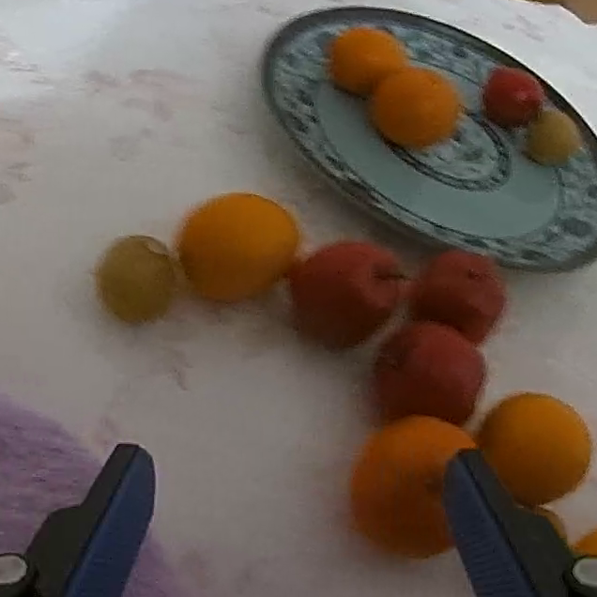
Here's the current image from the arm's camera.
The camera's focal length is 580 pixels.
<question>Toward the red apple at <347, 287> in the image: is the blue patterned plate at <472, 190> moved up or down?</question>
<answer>down</answer>
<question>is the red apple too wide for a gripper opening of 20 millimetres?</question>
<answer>Yes</answer>
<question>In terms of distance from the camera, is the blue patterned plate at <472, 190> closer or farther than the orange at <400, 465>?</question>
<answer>farther</answer>
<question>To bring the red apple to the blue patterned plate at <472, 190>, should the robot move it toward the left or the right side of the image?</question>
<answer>right</answer>
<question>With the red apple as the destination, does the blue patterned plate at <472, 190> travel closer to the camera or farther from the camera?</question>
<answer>closer</answer>
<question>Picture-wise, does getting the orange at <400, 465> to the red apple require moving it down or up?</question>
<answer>up</answer>
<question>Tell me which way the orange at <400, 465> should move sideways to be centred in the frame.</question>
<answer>left</answer>
